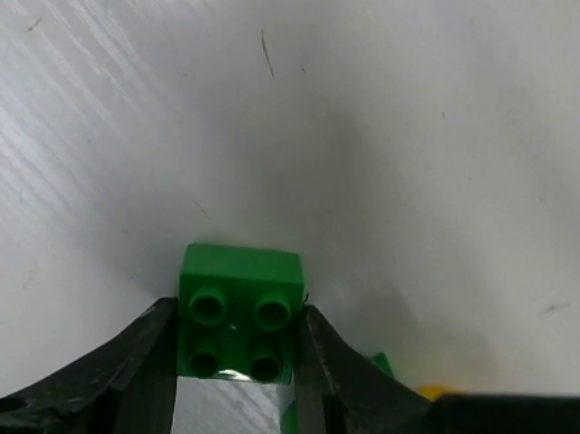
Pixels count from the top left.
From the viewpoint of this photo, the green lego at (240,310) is 13.3 cm away.
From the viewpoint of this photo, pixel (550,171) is 15.0 cm away.
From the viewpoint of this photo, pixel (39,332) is 15.1 cm away.
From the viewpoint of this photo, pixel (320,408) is 8.0 cm away.
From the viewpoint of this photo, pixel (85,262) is 14.5 cm away.
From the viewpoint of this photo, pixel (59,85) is 12.9 cm away.
